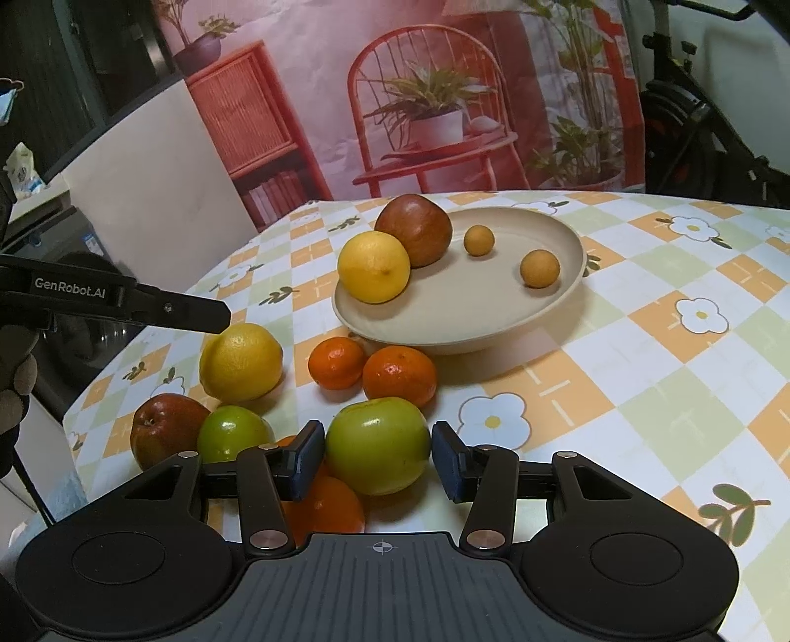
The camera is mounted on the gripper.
To head to the red apple at (166,426), should the plate at (462,304) move down or up in the image?

down

Is the lemon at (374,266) too wide relative to a 3.8 cm gripper opening? Reply YES or NO.

YES

For moving the red apple at (166,426) to the lemon, state the direction in the image: up or down.

up

To bring the lemon to the red apple at (166,426), is the motion to the right or to the left in the image?

left

